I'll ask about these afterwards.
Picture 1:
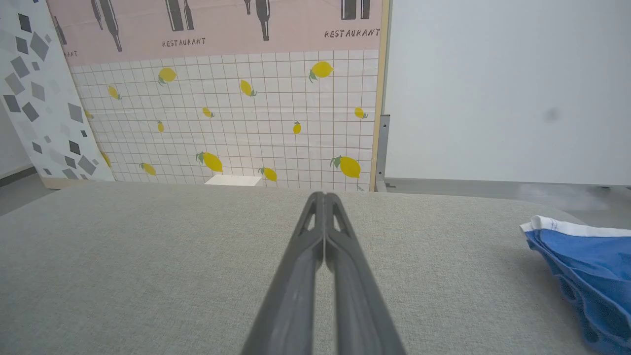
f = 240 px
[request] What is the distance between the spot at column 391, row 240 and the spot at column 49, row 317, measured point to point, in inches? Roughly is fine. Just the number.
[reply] 15
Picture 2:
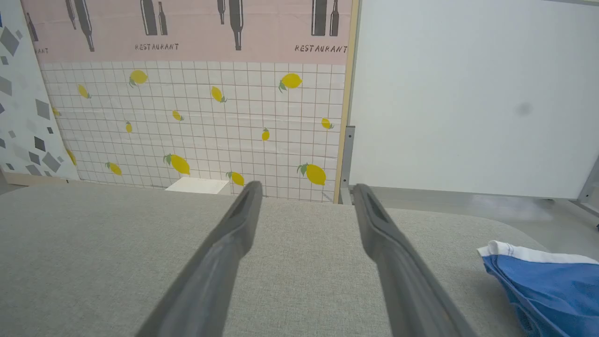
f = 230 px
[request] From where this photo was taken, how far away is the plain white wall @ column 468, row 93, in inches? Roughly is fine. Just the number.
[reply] 35
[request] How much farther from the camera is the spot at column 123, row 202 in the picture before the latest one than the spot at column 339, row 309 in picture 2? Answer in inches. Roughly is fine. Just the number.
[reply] 8
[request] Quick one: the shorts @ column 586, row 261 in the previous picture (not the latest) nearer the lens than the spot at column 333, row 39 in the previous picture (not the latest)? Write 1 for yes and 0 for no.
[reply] 1
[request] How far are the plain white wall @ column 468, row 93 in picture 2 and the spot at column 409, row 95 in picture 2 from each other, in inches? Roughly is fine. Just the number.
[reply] 9
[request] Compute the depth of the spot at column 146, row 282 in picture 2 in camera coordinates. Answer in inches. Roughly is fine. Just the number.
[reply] 10
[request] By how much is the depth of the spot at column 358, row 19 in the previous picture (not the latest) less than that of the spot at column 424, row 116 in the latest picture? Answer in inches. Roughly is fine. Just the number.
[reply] 8
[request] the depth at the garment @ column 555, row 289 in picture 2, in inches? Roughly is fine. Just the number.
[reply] 8
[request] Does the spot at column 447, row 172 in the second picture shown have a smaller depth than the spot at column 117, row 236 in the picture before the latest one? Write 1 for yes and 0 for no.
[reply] 0
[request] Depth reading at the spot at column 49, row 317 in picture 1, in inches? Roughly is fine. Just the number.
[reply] 9
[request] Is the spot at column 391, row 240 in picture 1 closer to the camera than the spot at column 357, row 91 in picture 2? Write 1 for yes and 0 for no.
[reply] 1
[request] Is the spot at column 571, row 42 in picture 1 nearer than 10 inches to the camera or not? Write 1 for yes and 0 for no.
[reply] 0
